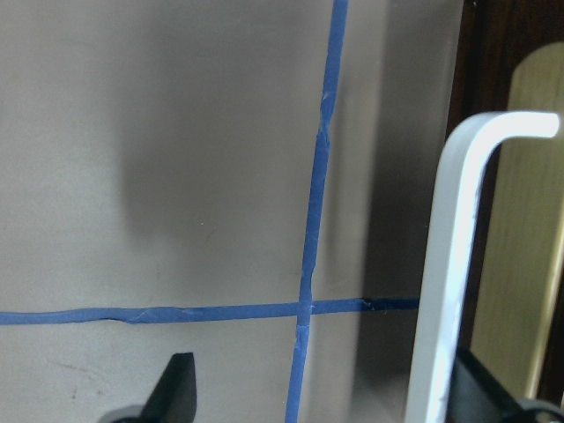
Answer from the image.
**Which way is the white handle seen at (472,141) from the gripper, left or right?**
Should be right.

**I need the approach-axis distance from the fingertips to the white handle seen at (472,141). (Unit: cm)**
The white handle seen at (472,141) is 2.6 cm ahead.

